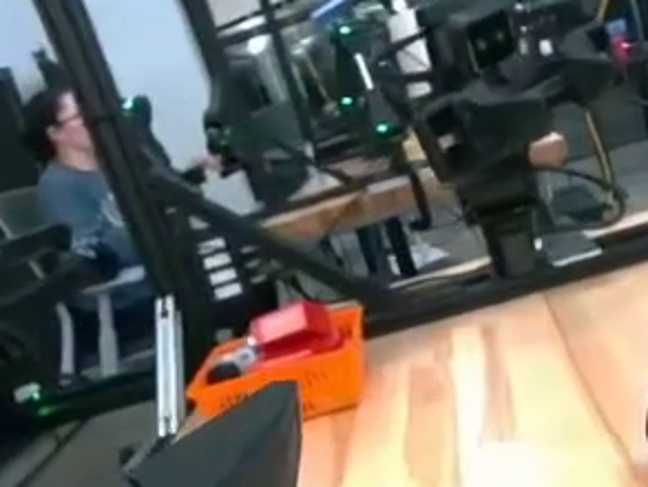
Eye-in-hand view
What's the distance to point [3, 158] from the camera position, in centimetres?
317.4 centimetres
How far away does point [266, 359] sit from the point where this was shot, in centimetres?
63.4 centimetres
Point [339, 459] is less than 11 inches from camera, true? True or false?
false
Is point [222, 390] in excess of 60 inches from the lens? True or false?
false
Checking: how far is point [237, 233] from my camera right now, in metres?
0.775 metres
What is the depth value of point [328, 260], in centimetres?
77.6 centimetres
